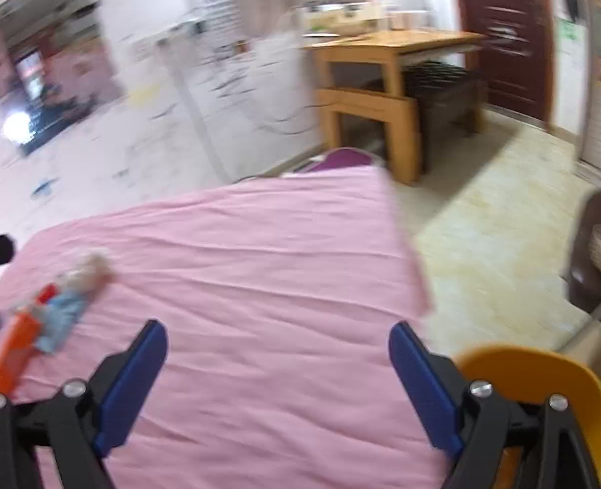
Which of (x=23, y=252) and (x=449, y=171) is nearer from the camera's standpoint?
(x=23, y=252)

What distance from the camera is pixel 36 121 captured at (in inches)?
35.75

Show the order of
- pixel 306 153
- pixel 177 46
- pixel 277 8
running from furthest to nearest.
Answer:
pixel 306 153 > pixel 277 8 > pixel 177 46

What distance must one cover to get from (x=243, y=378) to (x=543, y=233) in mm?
1519

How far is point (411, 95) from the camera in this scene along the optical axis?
1.338 m

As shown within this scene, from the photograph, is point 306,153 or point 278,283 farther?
point 306,153

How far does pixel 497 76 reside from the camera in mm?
1937

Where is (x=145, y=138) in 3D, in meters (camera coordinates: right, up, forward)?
(-0.733, 0.508, 1.284)

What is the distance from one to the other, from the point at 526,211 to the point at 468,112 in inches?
35.85

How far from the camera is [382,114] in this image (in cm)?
143.5

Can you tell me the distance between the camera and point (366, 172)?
0.307m

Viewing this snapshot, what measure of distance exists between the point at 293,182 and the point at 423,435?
0.257 meters

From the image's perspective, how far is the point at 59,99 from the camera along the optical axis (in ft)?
3.077

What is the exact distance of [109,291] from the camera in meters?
0.247

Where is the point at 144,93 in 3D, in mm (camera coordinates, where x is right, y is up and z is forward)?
(-710, 708, 1181)

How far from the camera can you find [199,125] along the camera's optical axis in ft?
4.649

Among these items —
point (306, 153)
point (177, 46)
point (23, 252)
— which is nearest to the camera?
point (23, 252)

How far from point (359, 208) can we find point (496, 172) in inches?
66.99

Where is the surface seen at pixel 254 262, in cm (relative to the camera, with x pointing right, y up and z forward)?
(-3.5, -1.4, 23.9)

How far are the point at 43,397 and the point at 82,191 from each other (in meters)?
1.375

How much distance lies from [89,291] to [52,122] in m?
1.287

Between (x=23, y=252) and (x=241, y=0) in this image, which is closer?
(x=23, y=252)

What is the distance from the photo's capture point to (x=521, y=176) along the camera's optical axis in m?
1.444
